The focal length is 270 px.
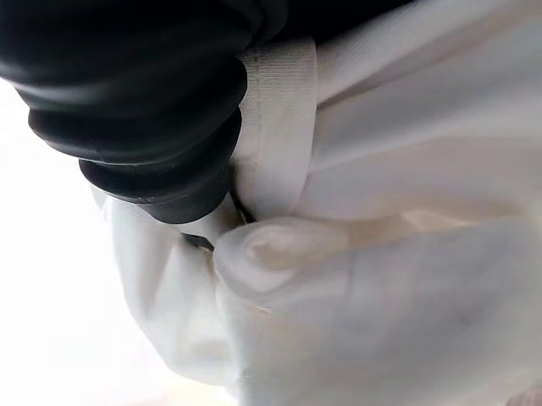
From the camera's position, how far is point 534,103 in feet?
0.22

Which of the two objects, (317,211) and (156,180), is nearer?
(156,180)

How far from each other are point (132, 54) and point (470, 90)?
7.9 centimetres

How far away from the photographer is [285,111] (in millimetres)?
67

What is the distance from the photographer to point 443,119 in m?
0.07

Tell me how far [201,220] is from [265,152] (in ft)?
0.09

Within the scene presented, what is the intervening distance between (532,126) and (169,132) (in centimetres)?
9.2

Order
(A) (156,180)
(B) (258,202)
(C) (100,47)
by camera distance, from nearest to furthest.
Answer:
(C) (100,47) → (A) (156,180) → (B) (258,202)

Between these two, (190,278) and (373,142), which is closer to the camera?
(373,142)

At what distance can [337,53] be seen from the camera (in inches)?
2.50

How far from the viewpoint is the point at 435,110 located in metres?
0.07

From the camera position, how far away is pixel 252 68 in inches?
2.44

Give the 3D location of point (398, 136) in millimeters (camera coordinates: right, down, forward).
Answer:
(38, -21, 72)

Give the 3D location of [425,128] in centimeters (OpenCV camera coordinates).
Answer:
(4.5, -2.3, 7.2)

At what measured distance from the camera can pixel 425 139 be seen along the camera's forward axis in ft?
0.24

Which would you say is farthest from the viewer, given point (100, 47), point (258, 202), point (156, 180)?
point (258, 202)

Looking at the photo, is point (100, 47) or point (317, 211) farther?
point (317, 211)

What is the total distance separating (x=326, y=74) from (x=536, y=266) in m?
0.09

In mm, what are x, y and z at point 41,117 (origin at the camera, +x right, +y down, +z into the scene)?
(-43, -19, 52)

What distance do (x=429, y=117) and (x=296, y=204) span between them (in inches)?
1.66

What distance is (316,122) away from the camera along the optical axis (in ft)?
0.24

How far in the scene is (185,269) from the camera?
95 mm
